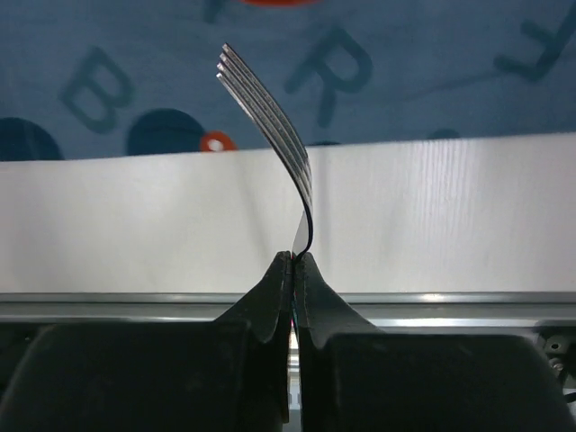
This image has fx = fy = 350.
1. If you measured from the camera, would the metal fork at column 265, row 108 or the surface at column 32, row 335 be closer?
the metal fork at column 265, row 108
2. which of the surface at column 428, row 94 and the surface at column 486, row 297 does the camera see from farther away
the surface at column 486, row 297
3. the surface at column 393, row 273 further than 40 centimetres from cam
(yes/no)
no
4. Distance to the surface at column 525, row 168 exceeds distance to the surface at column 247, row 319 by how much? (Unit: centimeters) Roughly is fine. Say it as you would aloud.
nineteen centimetres
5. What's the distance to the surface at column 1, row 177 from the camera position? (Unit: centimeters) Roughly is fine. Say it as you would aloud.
thirty centimetres
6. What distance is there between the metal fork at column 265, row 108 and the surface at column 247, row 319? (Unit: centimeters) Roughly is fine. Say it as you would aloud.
seven centimetres
